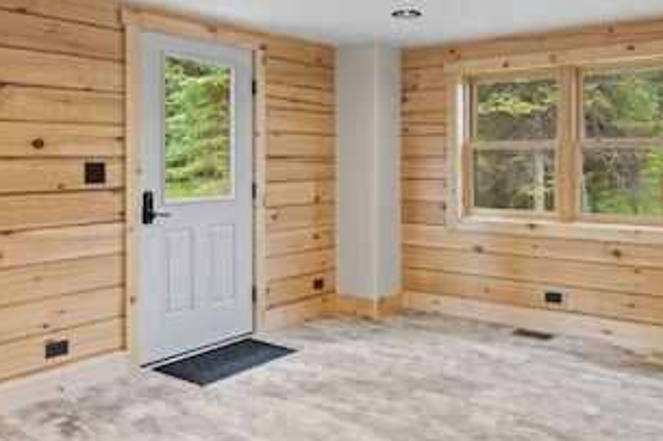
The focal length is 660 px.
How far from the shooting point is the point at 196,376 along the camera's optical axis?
4027mm

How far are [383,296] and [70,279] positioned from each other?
2474 millimetres

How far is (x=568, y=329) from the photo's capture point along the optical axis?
184 inches

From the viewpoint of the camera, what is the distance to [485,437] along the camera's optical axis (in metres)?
3.13

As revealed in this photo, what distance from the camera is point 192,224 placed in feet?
14.5

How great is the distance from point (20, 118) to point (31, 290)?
90 cm

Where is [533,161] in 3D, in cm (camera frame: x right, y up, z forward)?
(155, 46, 492)

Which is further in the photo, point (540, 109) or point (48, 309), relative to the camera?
point (540, 109)

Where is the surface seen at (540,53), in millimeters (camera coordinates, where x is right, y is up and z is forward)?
(1525, 1223, 4597)

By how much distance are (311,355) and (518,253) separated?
1.71 m

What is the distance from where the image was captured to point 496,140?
5.11 metres

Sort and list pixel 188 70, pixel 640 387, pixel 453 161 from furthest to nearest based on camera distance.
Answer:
pixel 453 161 → pixel 188 70 → pixel 640 387

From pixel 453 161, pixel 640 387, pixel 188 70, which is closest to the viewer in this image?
pixel 640 387

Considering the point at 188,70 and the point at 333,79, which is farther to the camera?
the point at 333,79

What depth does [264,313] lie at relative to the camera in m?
4.95

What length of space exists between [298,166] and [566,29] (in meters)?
2.24

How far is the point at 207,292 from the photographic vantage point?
4.55 m

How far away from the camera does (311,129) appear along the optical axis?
5.24 m

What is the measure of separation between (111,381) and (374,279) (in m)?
2.13

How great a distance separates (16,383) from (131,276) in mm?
795

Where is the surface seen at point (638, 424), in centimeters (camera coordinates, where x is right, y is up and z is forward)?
(149, -97, 322)

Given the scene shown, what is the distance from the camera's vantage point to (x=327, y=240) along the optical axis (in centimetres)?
546

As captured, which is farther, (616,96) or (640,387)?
(616,96)
